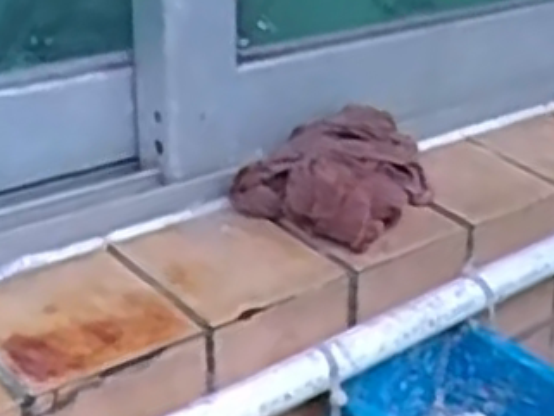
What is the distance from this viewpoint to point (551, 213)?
0.743 meters

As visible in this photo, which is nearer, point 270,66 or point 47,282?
point 47,282

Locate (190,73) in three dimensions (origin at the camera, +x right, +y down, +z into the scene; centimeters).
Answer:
(-5.2, -8.1, 65.8)

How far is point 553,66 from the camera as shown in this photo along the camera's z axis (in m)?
0.891

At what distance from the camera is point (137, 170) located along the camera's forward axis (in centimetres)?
68.7

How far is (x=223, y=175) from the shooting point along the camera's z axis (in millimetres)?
687

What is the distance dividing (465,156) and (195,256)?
9.74 inches

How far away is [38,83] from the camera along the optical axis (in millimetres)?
643

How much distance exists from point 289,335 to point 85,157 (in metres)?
0.166

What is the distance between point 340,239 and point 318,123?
9.1 cm

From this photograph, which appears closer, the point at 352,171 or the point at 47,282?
the point at 47,282

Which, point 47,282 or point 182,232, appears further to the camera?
point 182,232

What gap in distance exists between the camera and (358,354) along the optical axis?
0.614 meters

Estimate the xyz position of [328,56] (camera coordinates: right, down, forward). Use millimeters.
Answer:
(35, -102, 731)

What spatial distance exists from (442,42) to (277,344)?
0.289m

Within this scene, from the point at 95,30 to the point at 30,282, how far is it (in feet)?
0.527

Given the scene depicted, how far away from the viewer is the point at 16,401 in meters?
0.515

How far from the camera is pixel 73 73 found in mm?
657

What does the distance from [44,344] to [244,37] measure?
0.242 meters

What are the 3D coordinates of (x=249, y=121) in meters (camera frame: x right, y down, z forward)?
(-0.017, -0.055, 0.694)

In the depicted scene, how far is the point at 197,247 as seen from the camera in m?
0.640
